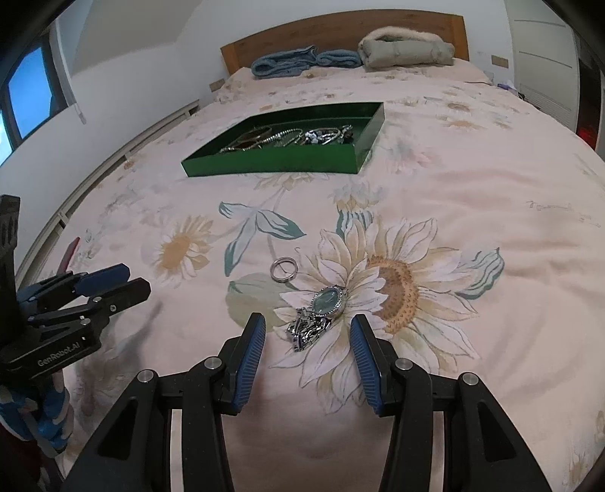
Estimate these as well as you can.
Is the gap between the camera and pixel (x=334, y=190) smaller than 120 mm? No
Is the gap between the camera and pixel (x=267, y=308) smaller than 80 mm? No
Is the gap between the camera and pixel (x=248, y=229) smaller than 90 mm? No
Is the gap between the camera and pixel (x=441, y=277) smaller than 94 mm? No
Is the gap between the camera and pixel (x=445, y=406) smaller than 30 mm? No
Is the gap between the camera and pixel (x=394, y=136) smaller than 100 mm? No
